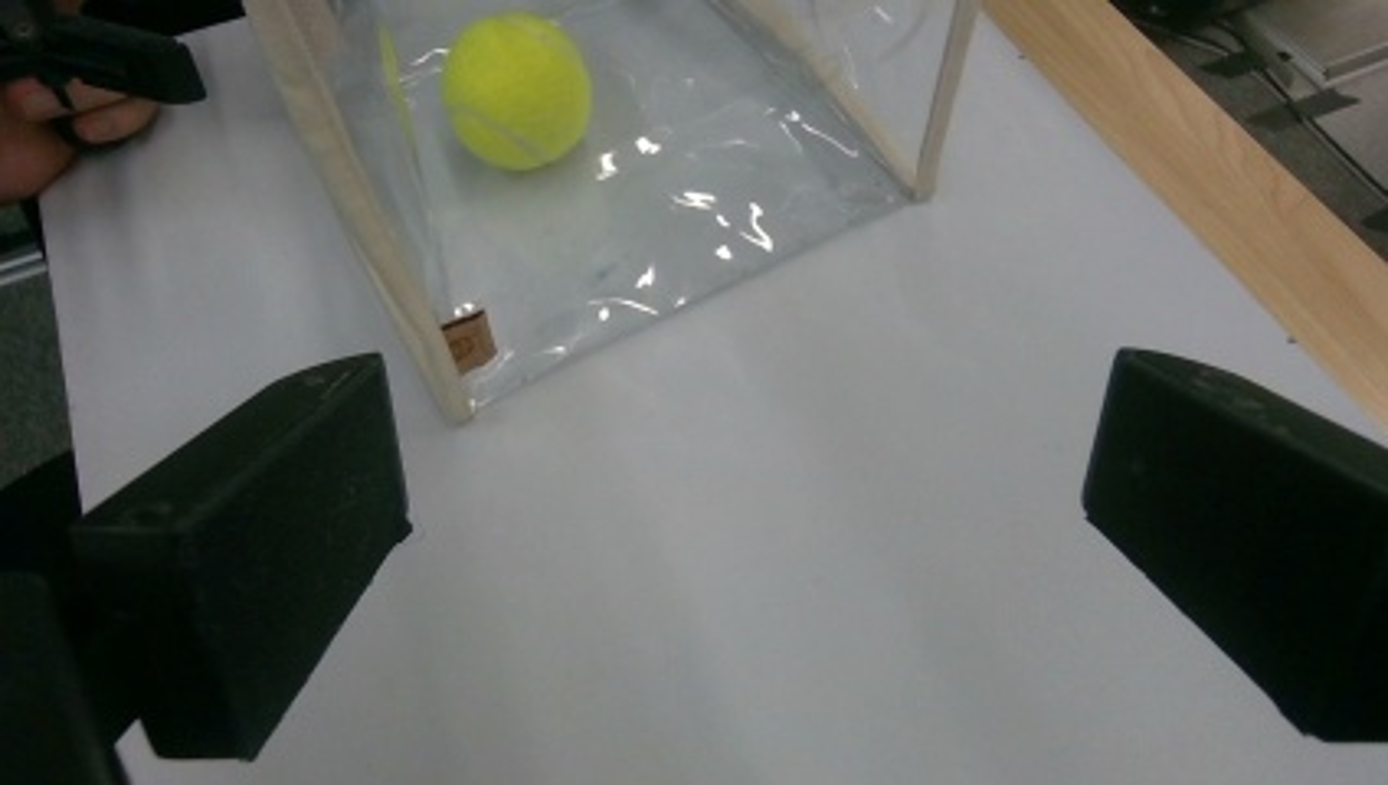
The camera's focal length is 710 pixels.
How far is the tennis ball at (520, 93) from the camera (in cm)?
31.9
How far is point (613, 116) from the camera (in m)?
0.368
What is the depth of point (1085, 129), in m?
0.367
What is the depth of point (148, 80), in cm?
25.8
